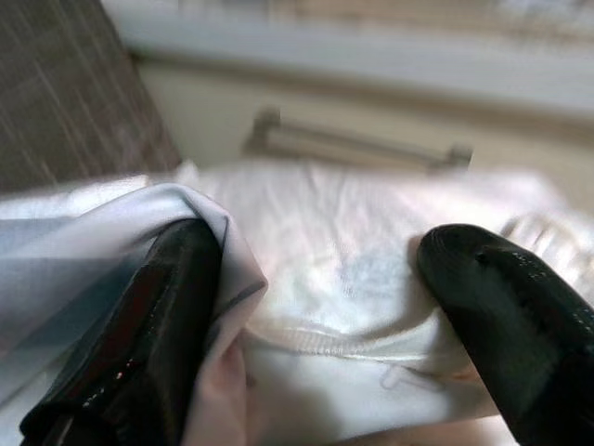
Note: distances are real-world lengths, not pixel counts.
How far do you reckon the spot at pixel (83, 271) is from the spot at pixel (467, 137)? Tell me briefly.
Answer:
approx 0.278 m
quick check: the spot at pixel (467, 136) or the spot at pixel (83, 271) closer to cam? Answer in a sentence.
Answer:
Pretty sure it's the spot at pixel (83, 271).
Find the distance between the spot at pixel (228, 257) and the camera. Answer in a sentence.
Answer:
I'd estimate 0.087 m.
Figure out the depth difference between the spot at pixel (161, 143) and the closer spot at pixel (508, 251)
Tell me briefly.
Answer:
Estimated 0.334 m.
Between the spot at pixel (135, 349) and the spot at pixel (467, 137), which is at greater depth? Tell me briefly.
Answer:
The spot at pixel (467, 137), I'd say.
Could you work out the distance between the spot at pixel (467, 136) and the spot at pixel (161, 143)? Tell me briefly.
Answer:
Straight line: 0.305 m.
